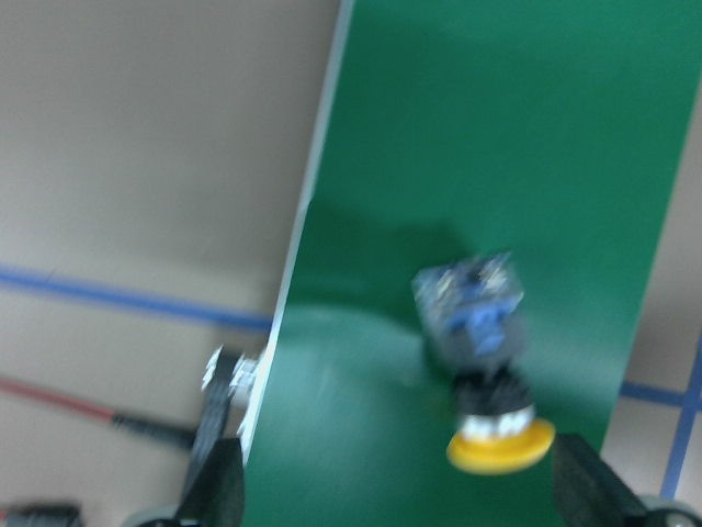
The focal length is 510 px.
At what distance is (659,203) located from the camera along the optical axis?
206mm

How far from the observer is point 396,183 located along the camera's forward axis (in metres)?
0.200

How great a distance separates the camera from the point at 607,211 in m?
0.205

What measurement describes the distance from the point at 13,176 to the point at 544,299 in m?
0.264

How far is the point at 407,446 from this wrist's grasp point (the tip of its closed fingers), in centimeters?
5.2

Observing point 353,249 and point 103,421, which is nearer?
point 353,249

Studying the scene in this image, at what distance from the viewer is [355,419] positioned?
20.6 centimetres

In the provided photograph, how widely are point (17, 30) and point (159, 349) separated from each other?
0.176m

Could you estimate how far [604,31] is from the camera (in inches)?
7.83

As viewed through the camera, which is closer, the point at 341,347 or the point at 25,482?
the point at 341,347

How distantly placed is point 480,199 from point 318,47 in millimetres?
127

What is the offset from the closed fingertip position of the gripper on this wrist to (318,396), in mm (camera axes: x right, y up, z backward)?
(-27, 5, -45)

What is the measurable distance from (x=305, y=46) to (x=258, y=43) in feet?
0.080

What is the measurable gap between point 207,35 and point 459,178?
15.5 centimetres

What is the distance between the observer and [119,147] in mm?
262

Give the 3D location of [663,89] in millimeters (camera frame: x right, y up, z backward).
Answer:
(123, 70, -202)

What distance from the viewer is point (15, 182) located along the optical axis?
0.260 metres

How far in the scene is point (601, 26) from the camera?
199 millimetres

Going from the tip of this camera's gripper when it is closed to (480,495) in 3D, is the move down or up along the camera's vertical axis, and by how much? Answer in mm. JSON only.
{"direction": "down", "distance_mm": 39}

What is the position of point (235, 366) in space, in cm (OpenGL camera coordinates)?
(-5.8, -4.9, -24.9)

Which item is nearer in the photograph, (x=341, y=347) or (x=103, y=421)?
(x=341, y=347)

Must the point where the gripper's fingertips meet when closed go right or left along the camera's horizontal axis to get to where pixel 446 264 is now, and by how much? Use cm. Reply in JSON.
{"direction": "right", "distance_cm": 2.5}

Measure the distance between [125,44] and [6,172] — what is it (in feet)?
0.294

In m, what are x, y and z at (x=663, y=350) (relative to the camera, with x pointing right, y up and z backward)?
(0.178, -0.049, -0.292)

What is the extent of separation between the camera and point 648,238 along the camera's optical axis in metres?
0.207
